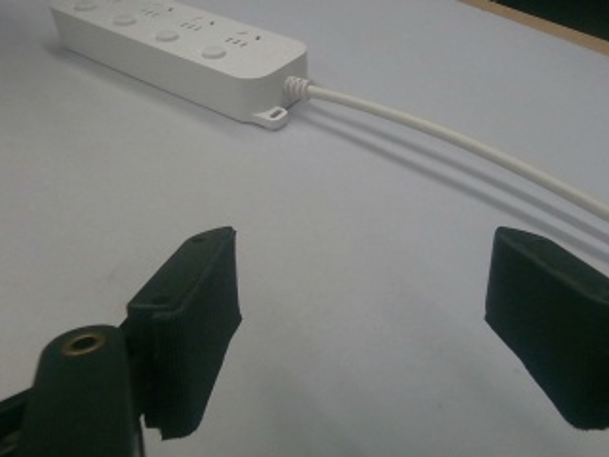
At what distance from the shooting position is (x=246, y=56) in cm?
26.5

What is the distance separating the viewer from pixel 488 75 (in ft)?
1.087

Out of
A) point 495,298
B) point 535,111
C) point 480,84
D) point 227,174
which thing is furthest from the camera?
point 480,84

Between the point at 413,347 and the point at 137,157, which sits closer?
the point at 413,347

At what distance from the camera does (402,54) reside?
13.80 inches

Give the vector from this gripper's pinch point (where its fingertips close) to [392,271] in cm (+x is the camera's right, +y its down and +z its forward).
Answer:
(2.9, 1.3, 7.8)

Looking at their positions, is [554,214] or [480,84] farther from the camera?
[480,84]

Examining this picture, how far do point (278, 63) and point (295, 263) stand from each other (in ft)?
0.451

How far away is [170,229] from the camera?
0.203m

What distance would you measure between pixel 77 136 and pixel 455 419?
251mm

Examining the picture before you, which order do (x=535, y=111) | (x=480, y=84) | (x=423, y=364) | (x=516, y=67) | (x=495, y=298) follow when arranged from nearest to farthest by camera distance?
1. (x=495, y=298)
2. (x=423, y=364)
3. (x=535, y=111)
4. (x=480, y=84)
5. (x=516, y=67)

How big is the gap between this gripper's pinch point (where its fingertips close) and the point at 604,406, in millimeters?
63

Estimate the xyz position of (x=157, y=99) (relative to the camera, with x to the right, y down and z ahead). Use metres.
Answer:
(-0.100, -0.087, 0.283)

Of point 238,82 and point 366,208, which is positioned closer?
point 366,208

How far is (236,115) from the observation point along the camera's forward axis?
265 millimetres

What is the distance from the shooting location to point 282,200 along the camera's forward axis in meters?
0.219

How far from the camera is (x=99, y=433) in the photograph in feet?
0.159

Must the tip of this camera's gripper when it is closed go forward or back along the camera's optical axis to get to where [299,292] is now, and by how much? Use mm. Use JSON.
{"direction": "forward", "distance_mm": 68}

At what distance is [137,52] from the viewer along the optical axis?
0.282 m

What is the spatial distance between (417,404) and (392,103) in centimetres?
21.1

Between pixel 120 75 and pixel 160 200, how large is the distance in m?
0.146

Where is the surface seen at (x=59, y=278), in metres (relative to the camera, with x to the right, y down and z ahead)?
(-0.105, 0.022, 0.181)

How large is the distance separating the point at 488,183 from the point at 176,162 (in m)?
0.180

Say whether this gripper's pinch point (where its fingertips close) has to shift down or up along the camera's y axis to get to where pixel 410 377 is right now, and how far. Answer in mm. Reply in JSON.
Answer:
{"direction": "down", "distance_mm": 50}

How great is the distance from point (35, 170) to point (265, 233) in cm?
13.5

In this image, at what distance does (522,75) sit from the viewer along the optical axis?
0.334 metres

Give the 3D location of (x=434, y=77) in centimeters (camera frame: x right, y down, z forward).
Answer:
(10.3, -12.0, 32.4)
